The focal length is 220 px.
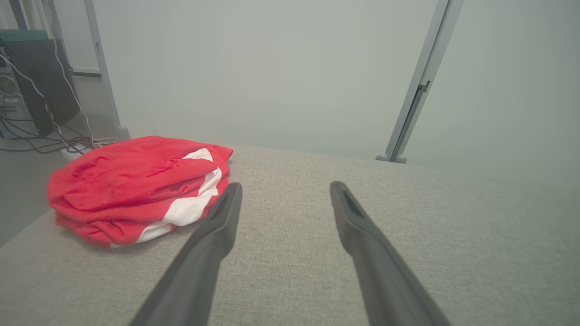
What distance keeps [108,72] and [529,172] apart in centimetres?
155.3

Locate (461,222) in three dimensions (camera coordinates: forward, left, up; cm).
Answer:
(29.6, -23.0, -8.6)

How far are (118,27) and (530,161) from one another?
1.48 m

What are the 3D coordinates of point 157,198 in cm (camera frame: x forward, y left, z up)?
(23.4, 13.9, -4.3)

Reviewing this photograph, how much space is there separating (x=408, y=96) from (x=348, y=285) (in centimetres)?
68.9

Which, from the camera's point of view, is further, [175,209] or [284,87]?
[284,87]

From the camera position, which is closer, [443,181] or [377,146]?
[443,181]

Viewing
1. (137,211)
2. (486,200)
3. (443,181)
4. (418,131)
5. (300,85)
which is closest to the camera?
(137,211)

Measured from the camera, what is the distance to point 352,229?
0.253 ft

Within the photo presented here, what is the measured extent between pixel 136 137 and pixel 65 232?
0.68m

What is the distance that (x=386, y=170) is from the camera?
0.42 m

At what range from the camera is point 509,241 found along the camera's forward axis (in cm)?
27.1

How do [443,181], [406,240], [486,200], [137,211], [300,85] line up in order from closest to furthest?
1. [137,211]
2. [406,240]
3. [486,200]
4. [443,181]
5. [300,85]

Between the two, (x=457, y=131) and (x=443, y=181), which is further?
(x=457, y=131)

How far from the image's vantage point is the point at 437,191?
36.5 centimetres

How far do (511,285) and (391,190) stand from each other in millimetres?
169

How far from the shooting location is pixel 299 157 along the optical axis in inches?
16.99

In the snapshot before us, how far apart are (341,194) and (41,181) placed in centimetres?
131.8

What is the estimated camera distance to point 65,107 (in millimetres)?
1156

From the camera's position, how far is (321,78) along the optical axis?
69.8 cm

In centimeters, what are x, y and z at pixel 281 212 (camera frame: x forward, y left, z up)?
(27.8, 1.1, -6.7)

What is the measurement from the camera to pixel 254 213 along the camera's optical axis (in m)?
0.27

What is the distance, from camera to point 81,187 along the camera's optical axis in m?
0.23
